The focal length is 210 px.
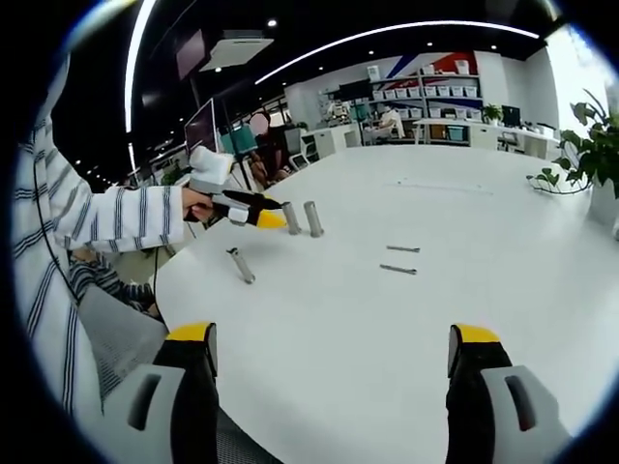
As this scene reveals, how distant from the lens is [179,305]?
29.5 centimetres

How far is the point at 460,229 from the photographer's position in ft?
0.958

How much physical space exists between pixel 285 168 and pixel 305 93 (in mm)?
4434

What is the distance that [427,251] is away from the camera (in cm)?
27.3

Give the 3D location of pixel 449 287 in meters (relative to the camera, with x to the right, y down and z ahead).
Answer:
(0.153, 0.062, 0.210)

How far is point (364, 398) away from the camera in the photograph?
13.6 centimetres

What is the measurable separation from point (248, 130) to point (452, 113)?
4.503 m

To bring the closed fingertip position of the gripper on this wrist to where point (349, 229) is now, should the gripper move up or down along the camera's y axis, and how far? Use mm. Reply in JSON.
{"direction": "up", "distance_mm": 75}

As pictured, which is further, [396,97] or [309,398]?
[396,97]

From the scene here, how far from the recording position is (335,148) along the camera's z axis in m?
3.313

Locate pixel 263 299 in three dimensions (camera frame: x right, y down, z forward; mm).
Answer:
(-84, 89, 274)

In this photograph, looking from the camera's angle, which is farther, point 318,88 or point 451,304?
point 318,88

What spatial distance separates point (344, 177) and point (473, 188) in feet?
1.318

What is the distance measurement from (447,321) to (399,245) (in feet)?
0.488

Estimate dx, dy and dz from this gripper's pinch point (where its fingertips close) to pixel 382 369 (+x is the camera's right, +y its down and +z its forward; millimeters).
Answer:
(51, 62, 31)

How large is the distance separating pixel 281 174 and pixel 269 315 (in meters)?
2.228

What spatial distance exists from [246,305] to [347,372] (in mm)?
174

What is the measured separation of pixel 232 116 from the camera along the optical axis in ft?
5.388

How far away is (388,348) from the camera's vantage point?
174 mm

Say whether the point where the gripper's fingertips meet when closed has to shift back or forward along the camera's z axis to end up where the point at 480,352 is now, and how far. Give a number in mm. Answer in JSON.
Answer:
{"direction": "back", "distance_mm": 70}

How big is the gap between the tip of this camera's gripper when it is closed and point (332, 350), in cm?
8.4

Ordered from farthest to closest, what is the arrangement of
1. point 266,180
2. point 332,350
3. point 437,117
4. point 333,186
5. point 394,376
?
point 437,117
point 266,180
point 333,186
point 332,350
point 394,376

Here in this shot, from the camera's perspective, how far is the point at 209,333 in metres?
0.080

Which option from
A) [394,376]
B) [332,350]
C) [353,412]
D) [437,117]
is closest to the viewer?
[353,412]

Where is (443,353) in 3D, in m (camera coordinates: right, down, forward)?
(0.115, 0.112, 0.149)

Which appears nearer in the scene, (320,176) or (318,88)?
(320,176)

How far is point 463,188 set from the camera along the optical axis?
40.9 cm
